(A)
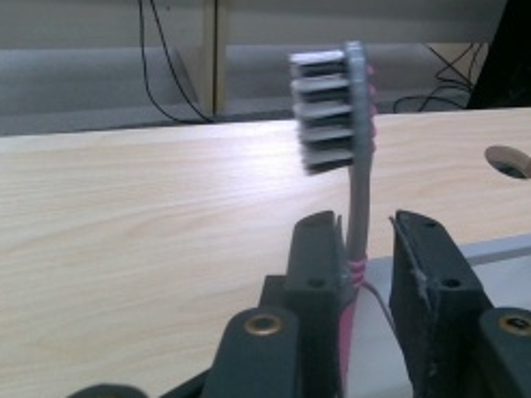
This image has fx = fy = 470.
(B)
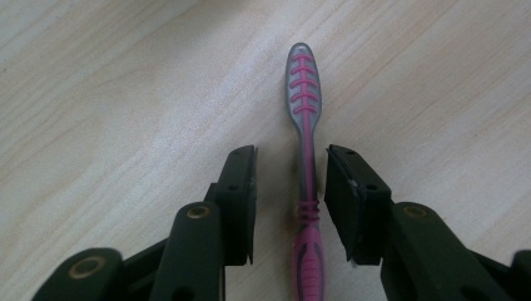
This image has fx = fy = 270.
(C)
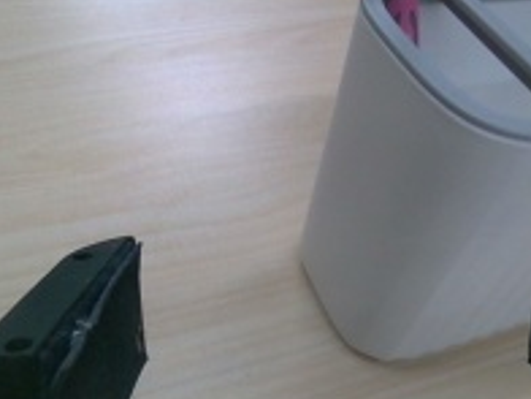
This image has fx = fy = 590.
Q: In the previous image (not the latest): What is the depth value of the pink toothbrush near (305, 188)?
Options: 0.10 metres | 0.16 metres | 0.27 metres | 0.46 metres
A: 0.10 metres
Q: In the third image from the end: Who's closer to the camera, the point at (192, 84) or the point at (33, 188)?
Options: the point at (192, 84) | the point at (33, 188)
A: the point at (33, 188)
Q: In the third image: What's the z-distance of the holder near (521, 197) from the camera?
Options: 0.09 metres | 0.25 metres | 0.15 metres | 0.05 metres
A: 0.15 metres
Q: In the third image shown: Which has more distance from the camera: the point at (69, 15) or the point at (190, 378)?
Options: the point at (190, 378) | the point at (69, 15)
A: the point at (69, 15)
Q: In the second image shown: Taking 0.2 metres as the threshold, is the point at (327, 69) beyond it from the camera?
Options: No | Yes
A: No
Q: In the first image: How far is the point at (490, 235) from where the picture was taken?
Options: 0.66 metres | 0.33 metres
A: 0.33 metres
